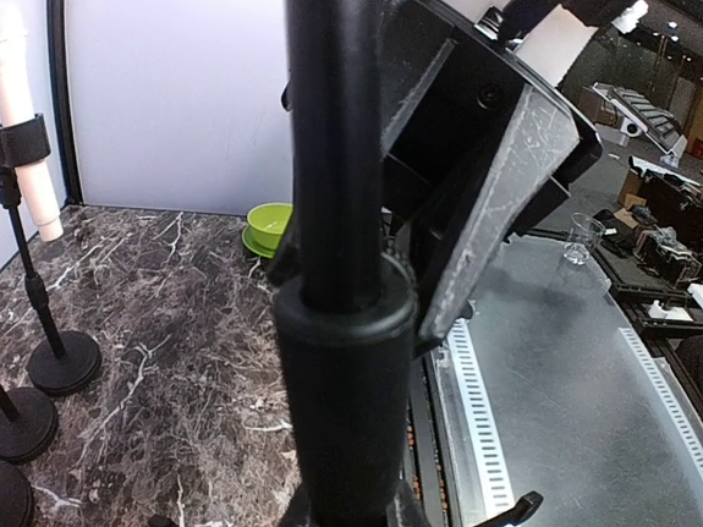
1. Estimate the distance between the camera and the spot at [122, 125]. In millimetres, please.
802 mm
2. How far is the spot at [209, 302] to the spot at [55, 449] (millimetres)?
316 mm
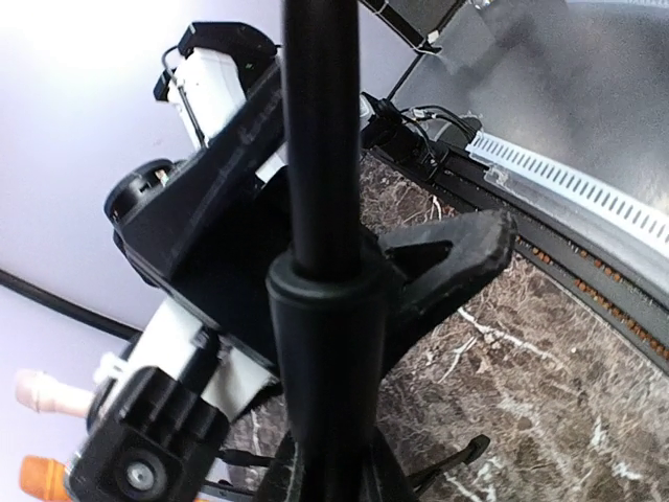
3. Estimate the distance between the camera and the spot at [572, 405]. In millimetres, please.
265 mm
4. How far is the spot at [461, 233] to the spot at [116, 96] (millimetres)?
770 mm
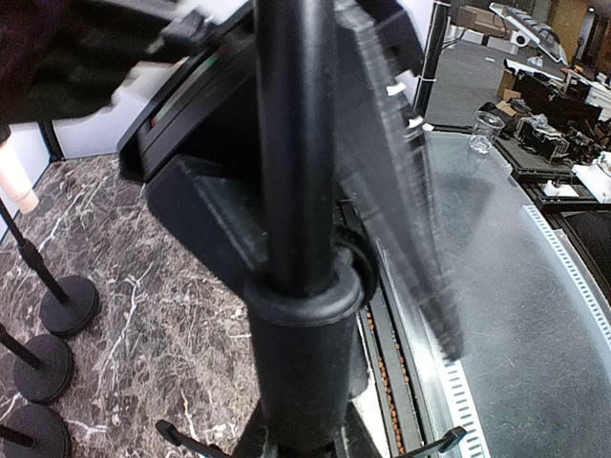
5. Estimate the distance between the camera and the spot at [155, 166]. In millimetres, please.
82 mm
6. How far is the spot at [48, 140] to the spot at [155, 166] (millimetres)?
928 mm
